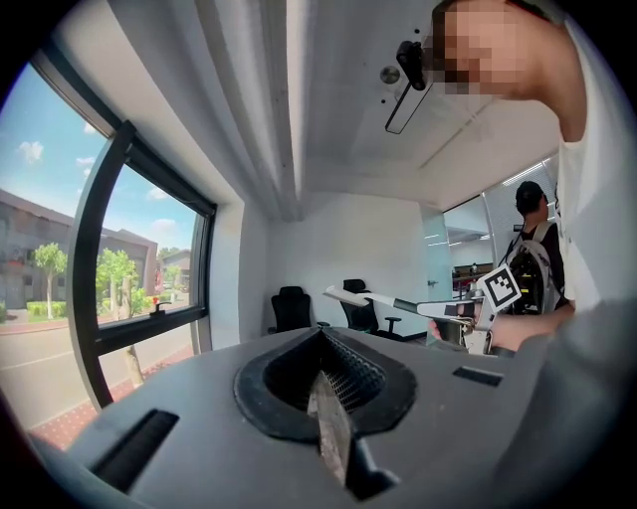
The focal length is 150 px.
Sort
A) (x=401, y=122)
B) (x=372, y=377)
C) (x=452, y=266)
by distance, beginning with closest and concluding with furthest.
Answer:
(x=372, y=377) → (x=401, y=122) → (x=452, y=266)

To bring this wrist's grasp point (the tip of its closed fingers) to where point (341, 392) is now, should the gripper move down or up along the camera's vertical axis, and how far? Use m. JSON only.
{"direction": "down", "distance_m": 0.035}

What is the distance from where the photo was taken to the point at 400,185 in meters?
2.59

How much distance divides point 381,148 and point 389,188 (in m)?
0.74

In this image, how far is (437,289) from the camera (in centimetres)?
229.1

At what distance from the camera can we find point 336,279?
2173mm

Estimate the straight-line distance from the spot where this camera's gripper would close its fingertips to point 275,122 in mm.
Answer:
1068

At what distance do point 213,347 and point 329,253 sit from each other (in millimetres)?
1806

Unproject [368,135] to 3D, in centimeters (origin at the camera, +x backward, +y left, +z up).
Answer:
(-195.3, -75.0, 187.7)

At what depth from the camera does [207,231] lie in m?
1.08

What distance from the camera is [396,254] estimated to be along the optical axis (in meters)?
2.32

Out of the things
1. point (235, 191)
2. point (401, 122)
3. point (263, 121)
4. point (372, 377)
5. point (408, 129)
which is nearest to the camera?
point (372, 377)

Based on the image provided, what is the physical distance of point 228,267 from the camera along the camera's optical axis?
110.0cm

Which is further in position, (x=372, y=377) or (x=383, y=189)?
(x=383, y=189)

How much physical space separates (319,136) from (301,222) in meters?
1.41

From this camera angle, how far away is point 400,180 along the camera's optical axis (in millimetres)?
2618

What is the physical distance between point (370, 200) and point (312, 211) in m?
1.03

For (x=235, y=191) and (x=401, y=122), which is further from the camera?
(x=401, y=122)

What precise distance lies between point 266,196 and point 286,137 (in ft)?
4.09

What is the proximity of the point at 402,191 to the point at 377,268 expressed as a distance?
1.63 m

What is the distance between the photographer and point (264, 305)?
6.323 feet

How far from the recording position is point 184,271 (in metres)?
0.92

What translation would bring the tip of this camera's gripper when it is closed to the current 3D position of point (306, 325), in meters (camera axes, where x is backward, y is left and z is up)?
(-1.751, 0.204, -0.882)

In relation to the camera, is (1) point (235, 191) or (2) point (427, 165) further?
(2) point (427, 165)

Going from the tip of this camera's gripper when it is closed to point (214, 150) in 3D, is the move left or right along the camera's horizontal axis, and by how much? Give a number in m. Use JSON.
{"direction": "left", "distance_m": 0.622}

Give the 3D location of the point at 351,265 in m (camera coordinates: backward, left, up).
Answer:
(-2.225, -0.461, -0.173)

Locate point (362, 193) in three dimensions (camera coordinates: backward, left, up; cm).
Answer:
(-246.7, -72.5, 106.7)
